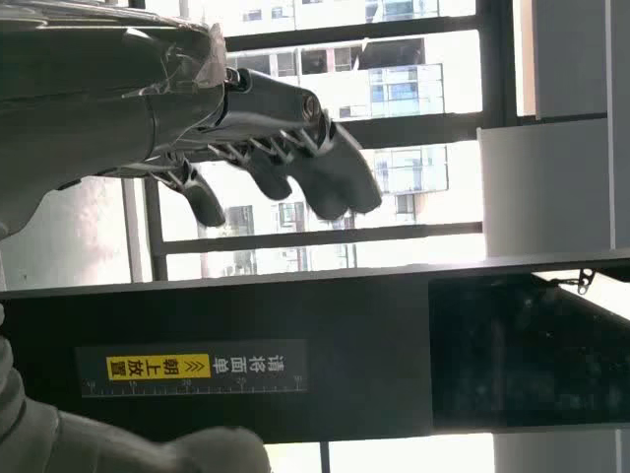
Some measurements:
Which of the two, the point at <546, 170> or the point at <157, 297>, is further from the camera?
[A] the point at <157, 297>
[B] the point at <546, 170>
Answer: [B]
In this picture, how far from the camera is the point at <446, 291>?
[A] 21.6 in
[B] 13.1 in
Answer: [B]
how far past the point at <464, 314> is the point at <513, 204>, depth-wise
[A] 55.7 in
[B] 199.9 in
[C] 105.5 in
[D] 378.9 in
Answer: [A]
